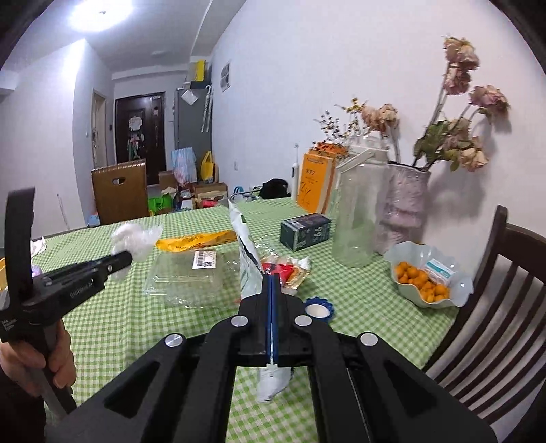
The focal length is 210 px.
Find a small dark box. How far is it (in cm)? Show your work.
Location: (304, 231)
Edges: (301, 216), (309, 246)
Span in the image = sqrt((309 - 301)**2 + (246 - 216)**2) = 31 px
Physical span ~ 8.1 cm
Distance from the camera = focal length * physical span / span in the image = 210 * 8.1 / 31 = 54.9 cm
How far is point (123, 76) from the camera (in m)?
2.601
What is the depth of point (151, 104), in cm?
336.8
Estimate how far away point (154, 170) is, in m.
3.967
